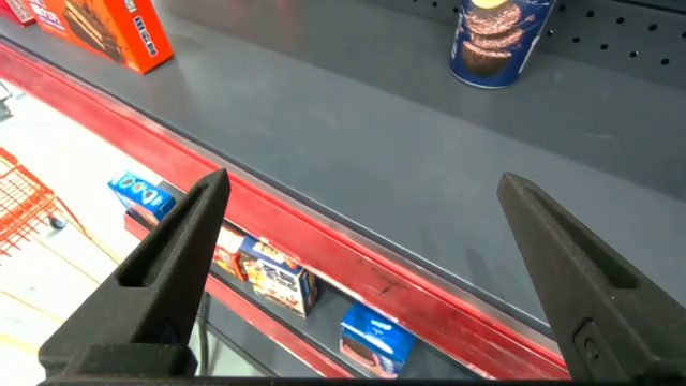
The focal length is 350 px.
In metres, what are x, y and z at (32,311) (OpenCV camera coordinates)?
(-0.991, 0.387, 1.118)

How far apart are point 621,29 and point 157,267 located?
430 millimetres

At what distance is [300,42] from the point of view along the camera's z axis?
1.255 ft

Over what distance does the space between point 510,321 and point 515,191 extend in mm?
138

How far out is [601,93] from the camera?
0.346 m

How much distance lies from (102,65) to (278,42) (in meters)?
0.179

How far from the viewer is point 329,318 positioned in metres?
0.561

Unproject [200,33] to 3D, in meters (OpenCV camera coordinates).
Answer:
(-0.158, -0.176, 0.393)

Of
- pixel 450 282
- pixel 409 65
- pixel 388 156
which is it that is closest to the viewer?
pixel 450 282

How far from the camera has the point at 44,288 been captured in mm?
1166

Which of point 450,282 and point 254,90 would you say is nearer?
point 450,282

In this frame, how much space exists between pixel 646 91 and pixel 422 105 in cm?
23.0

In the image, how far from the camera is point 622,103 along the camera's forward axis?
1.111ft

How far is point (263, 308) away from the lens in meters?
0.585

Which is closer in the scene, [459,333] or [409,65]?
[459,333]

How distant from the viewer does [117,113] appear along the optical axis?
1.056ft

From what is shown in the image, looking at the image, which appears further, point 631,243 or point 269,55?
point 269,55

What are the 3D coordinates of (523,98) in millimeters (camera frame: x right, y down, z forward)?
(175, -90, 338)

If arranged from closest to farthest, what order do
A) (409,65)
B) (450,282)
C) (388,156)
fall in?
(450,282)
(388,156)
(409,65)

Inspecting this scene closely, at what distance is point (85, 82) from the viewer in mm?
340

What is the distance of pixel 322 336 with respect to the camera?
21.49 inches

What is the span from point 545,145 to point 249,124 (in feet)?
0.834

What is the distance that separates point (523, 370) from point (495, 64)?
0.253 metres
